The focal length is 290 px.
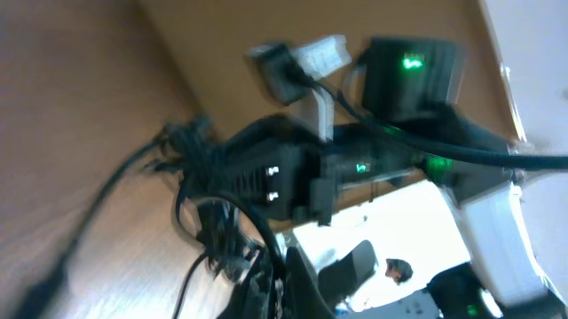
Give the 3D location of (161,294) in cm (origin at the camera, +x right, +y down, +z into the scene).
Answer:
(-18.4, 20.2, 42.9)

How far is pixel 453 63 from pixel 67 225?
1.426ft

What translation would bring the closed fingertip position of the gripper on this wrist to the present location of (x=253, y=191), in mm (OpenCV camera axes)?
(-21, -11, 113)

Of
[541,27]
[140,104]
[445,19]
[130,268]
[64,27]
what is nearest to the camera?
[130,268]

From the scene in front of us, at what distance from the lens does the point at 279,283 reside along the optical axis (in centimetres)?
6.9

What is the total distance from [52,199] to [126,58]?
362 millimetres

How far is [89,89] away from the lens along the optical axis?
1.503ft

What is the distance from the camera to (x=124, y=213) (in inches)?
16.76

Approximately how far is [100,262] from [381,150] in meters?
0.362

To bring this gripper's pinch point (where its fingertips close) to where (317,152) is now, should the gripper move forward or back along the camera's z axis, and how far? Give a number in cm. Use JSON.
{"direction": "forward", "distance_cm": 11.4}

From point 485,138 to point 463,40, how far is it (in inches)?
26.37

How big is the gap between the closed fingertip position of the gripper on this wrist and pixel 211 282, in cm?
51.8

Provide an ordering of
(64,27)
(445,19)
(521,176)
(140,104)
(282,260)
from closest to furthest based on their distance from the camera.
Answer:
(282,260), (521,176), (64,27), (140,104), (445,19)

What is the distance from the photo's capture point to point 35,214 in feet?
1.022

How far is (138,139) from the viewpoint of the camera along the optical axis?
521 mm

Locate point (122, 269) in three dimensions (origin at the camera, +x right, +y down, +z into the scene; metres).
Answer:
(-0.218, 0.148, 0.385)

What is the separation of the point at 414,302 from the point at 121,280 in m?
0.402

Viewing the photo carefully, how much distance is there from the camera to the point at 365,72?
237 mm

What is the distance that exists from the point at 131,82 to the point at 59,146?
24.2 centimetres

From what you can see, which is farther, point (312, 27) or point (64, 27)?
point (312, 27)

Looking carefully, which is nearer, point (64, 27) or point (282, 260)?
point (282, 260)

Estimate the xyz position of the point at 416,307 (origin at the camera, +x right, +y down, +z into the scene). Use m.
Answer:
(0.183, 0.204, 0.396)

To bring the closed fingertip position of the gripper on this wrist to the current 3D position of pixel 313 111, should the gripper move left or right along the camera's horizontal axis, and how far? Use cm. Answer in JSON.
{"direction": "right", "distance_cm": 2.2}

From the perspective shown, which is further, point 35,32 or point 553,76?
point 553,76

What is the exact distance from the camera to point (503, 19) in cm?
175.6

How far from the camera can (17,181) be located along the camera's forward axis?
30.9 cm

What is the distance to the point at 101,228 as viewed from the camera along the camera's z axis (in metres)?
0.380
